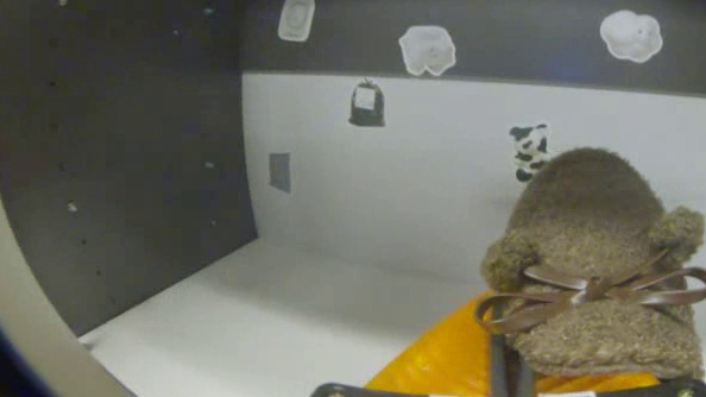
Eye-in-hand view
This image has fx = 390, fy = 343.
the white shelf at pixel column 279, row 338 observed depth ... 29.3 cm
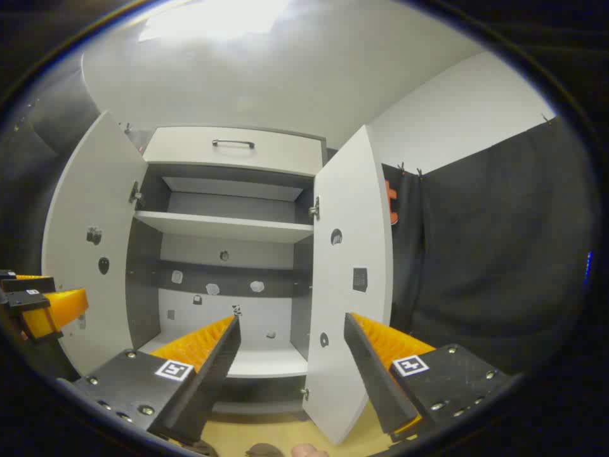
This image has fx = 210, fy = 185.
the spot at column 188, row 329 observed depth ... 56.5 cm
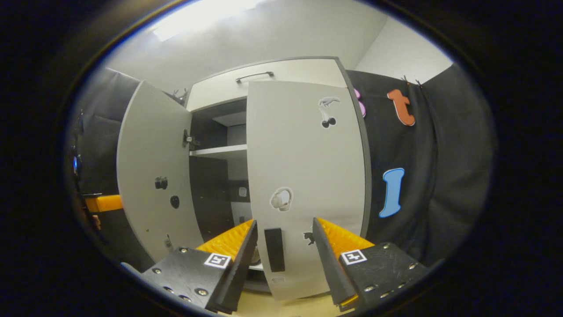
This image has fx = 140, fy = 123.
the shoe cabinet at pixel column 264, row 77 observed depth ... 34.1 cm
